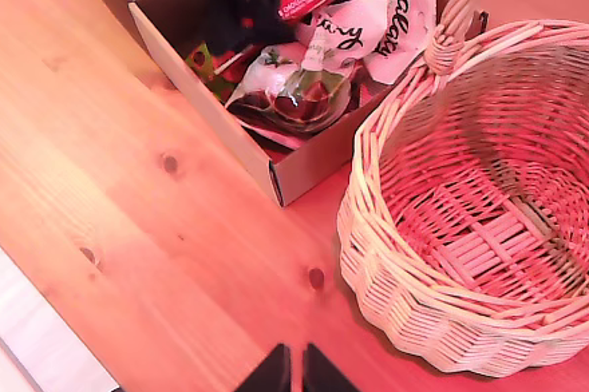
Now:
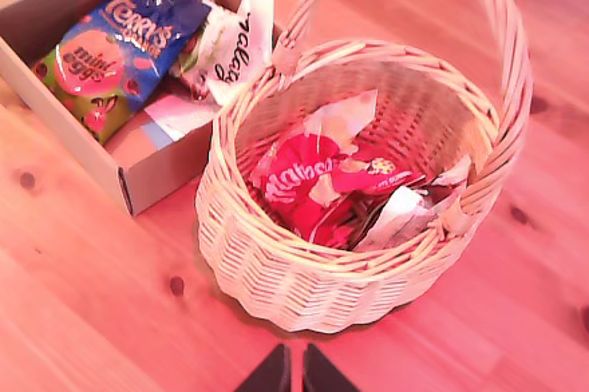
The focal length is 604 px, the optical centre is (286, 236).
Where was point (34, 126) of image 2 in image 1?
[177, 107]
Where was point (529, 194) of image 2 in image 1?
out of view
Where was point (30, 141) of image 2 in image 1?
[173, 123]
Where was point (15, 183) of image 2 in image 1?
[159, 168]
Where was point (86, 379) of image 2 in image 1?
[226, 373]
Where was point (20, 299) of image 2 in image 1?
[164, 287]
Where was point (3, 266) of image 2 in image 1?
[148, 253]
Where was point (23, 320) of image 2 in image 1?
[167, 309]
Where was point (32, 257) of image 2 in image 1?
[176, 244]
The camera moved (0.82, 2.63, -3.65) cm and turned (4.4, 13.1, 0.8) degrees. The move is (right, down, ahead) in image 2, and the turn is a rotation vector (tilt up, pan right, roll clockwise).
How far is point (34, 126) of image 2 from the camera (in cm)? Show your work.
Match in image 1: (177, 107)
Lens distortion: small
Without the rotation = (177, 107) rotated by (-4.4, -13.1, -0.8) degrees = (26, 150)
Shift in y = 150 - 126 = 24 px
Pixels from centre = 150 - 236 = -86 px
Depth = (focal length * move down - pixels from centre * move ahead) / shift = (604 * 2.63 - (-86) * (-3.65)) / 24 = (1588.52 - 313.9) / 24 = 1274.62 / 24 = 53.1 cm
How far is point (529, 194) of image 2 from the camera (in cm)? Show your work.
Match in image 1: out of view, so can't triangulate
Depth by eye ≈ 54.1 cm
